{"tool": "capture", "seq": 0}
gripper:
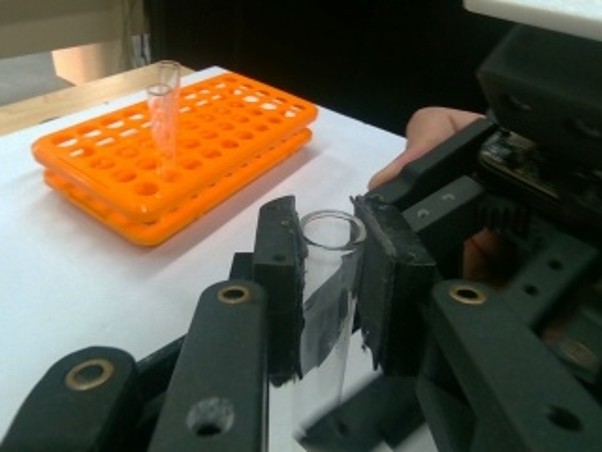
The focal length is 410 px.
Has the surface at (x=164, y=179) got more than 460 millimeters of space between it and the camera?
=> no
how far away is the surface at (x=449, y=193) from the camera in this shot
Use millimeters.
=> 135 millimeters
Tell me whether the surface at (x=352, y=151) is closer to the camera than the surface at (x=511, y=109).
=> no
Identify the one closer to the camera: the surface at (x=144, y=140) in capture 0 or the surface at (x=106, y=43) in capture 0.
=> the surface at (x=144, y=140) in capture 0
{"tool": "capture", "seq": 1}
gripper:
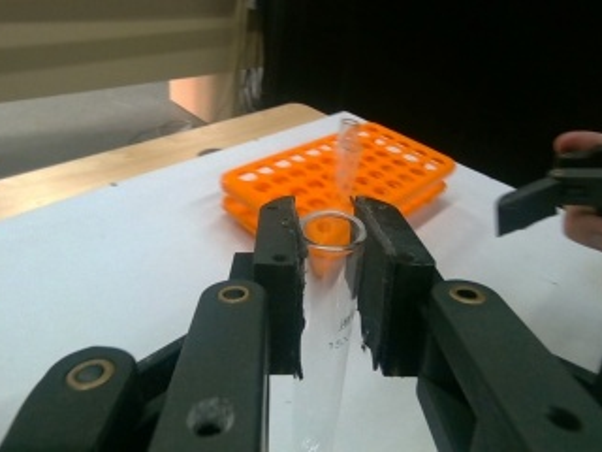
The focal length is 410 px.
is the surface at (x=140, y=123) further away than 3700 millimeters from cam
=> no
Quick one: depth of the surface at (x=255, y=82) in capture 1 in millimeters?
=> 1907 millimeters
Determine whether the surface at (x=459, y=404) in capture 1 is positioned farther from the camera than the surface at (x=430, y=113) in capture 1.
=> no
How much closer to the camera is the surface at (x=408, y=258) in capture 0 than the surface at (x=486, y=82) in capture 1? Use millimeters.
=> 984 millimeters
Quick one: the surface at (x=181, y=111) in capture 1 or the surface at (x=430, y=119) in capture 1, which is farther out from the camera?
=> the surface at (x=181, y=111) in capture 1
